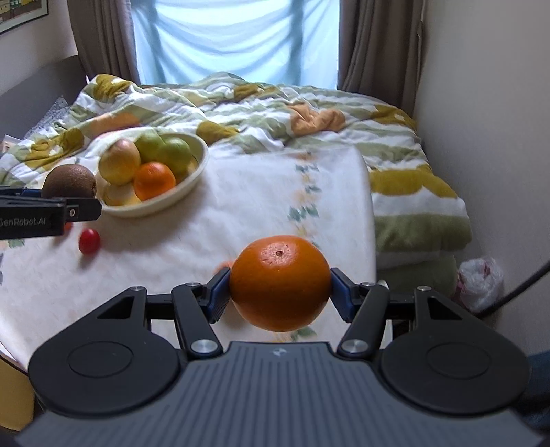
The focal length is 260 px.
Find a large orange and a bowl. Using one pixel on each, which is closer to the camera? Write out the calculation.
Large orange: pixel (279, 280), depth ~ 11.0 cm
Bowl: pixel (157, 204), depth ~ 27.5 cm
Depths: 11.0 < 27.5
Answer: large orange
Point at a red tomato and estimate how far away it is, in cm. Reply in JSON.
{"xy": [90, 241], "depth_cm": 24.6}
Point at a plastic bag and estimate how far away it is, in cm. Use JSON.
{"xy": [480, 276], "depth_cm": 49.0}
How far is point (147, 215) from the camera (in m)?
0.299
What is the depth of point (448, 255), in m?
0.448
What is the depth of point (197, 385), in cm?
4.3
